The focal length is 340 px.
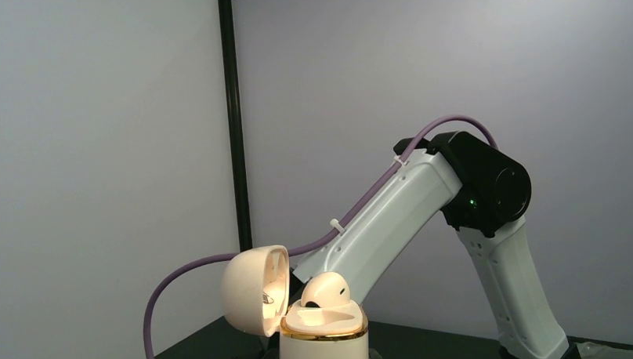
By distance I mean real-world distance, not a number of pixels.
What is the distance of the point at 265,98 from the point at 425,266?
642 mm

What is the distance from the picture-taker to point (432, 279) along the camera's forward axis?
80.9 cm

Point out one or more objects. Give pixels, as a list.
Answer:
- lid (253, 290)

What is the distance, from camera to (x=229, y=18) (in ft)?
3.383

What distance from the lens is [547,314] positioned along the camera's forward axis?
0.390 m

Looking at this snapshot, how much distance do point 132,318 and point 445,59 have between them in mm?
898

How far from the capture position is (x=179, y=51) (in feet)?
2.914

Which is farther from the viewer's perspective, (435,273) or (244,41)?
(244,41)

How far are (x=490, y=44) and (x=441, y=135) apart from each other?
520mm

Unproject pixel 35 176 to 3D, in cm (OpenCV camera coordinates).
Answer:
(-49.1, -0.5, 59.9)

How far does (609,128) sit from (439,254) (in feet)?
1.367

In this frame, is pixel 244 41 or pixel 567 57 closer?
pixel 567 57

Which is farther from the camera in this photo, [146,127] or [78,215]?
[146,127]

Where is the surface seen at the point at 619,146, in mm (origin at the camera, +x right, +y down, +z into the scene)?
(572, -61, 625)

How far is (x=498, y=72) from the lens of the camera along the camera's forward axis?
71.1 cm

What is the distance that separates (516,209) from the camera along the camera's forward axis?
340 millimetres

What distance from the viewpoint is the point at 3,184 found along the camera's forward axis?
562 millimetres

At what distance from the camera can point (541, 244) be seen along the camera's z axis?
700 mm
